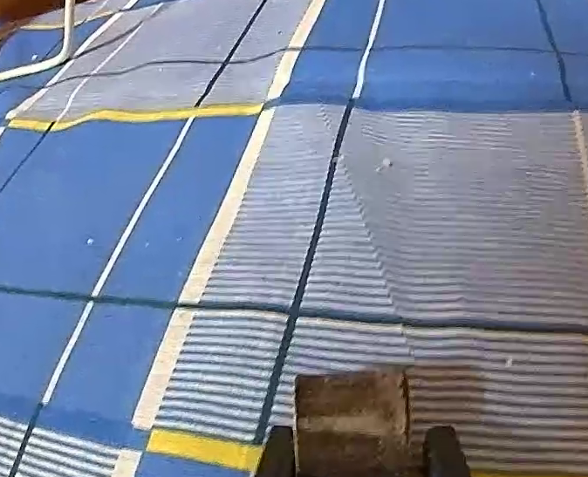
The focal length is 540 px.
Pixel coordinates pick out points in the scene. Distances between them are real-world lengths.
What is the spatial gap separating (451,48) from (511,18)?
0.167 feet

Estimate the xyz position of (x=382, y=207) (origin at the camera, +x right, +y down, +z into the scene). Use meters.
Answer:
(0.030, -0.011, 0.181)

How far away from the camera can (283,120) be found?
0.229m

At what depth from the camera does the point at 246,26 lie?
0.305m

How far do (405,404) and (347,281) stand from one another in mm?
58

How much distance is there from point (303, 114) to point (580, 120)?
117 mm

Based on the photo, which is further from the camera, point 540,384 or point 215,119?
point 215,119

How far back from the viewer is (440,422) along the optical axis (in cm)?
12.5

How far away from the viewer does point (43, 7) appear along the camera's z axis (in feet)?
1.576

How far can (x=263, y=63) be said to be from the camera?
268mm

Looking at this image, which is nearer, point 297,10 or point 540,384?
point 540,384

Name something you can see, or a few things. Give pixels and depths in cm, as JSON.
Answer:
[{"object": "blue checked tablecloth", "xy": [548, 213], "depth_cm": 16.4}]

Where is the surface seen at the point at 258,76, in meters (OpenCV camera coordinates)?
(-0.019, -0.081, 0.260)

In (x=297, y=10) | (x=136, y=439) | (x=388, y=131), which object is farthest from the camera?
(x=297, y=10)

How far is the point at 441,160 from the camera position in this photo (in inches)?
7.57

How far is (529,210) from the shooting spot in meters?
0.167

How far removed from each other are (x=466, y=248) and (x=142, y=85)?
0.204 m

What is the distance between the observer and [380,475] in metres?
0.106
